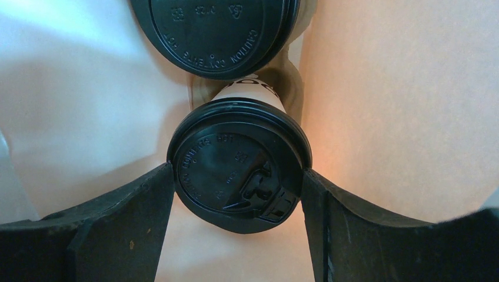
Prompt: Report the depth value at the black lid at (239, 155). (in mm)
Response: 133mm

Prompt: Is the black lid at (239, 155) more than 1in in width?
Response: yes

